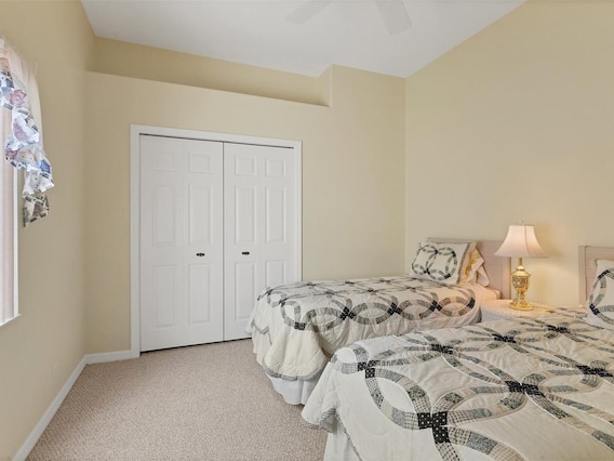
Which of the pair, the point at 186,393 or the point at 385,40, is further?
the point at 385,40

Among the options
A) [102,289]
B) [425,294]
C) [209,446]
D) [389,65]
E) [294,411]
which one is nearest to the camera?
[209,446]

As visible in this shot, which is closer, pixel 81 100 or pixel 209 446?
pixel 209 446

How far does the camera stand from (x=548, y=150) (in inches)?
101

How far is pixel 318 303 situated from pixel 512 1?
2.87 meters

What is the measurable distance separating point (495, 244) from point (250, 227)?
2.40 meters

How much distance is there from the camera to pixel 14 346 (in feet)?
5.64

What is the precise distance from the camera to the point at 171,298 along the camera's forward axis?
11.2ft

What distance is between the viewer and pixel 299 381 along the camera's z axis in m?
2.21

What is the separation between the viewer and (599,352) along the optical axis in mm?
1450

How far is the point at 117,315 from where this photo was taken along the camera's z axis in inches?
126

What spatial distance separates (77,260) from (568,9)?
4.20 m

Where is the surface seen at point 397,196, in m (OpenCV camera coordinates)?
(1.12, -0.42, 4.18)

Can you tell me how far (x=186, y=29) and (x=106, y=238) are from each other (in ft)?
6.74

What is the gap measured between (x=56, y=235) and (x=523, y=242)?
325 centimetres

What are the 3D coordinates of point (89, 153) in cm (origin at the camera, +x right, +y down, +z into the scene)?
(-191, -68, 310)

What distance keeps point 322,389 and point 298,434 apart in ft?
2.14

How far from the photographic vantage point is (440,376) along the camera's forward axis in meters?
1.24

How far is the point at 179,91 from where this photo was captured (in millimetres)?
3352

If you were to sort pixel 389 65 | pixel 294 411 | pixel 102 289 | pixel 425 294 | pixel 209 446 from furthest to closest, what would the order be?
pixel 389 65, pixel 102 289, pixel 425 294, pixel 294 411, pixel 209 446

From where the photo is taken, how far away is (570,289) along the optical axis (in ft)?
7.93

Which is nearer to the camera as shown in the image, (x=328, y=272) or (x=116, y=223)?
(x=116, y=223)

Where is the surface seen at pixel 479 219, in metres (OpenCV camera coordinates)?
(1.64, -0.11, 3.18)
